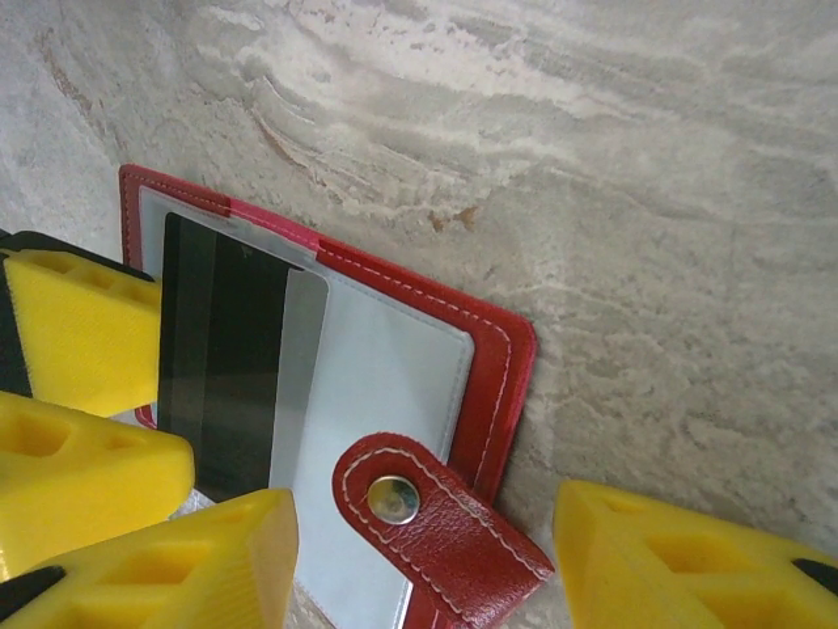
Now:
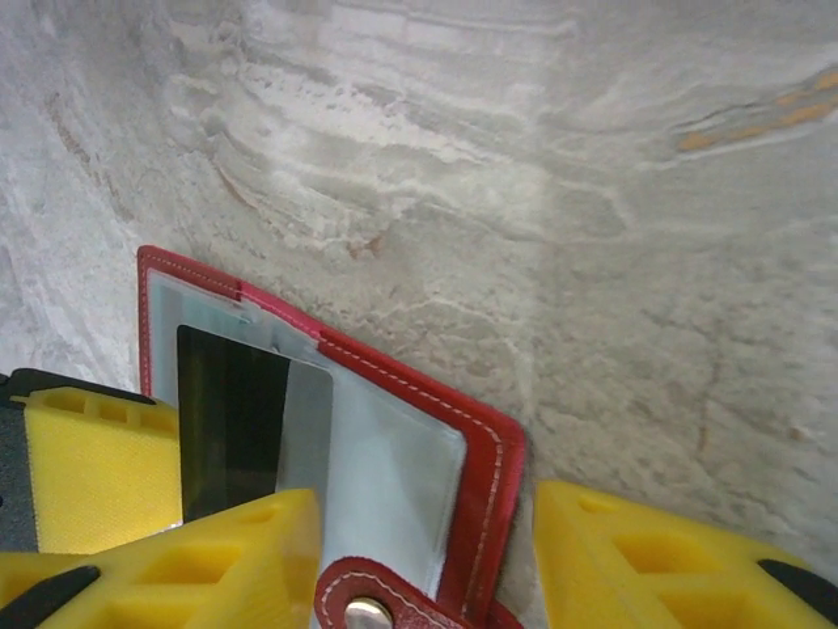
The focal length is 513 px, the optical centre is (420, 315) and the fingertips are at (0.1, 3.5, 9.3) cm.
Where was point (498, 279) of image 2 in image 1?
[641, 264]
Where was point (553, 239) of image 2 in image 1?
[730, 217]
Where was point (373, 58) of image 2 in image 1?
out of view
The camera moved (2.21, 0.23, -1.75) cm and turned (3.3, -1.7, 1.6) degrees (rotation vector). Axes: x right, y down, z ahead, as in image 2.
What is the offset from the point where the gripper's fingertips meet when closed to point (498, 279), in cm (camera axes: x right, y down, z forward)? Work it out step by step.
Same point in image 1: (641, 264)
Lens distortion: small
Without the rotation = (641, 264) rotated by (-3.3, 1.7, -1.6) degrees = (657, 287)
Shift in x = 657 − 498 = 159 px
Pixels from centre = 657 − 420 = 237 px
Depth = (focal length × move right − pixels from centre × move ahead) / shift = (513 × 2.21 − 237 × (-1.75)) / 159 = (1133.73 − (-414.75)) / 159 = 1548.48 / 159 = 9.7 cm
Right of the camera = (x − centre x) × depth / focal length = (498 − 420) × 9.7 / 513 = 1.5 cm
Down from the camera = (y − centre y) × depth / focal length = (279 − 315) × 9.7 / 513 = -0.7 cm
From the fingertips = (right, down, depth) − fingertips = (1.5, -0.7, 9.7) − (0.1, 3.5, 9.3) = (1.4, -4.2, 0.4) cm
Between the fingers? no
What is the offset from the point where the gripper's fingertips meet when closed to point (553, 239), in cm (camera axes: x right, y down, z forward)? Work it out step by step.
Same point in image 1: (730, 217)
Lens distortion: small
Without the rotation = (730, 217) rotated by (-3.3, 1.7, -1.6) degrees = (745, 237)
Shift in x = 745 − 553 = 192 px
Pixels from centre = 745 − 420 = 325 px
Depth = (focal length × move right − pixels from centre × move ahead) / shift = (513 × 2.21 − 325 × (-1.75)) / 192 = (1133.73 − (-568.75)) / 192 = 1702.48 / 192 = 8.9 cm
Right of the camera = (x − centre x) × depth / focal length = (553 − 420) × 8.9 / 513 = 2.3 cm
Down from the camera = (y − centre y) × depth / focal length = (239 − 315) × 8.9 / 513 = -1.3 cm
From the fingertips = (right, down, depth) − fingertips = (2.3, -1.3, 8.9) − (0.1, 3.5, 9.3) = (2.2, -4.8, -0.4) cm
Between the fingers? no
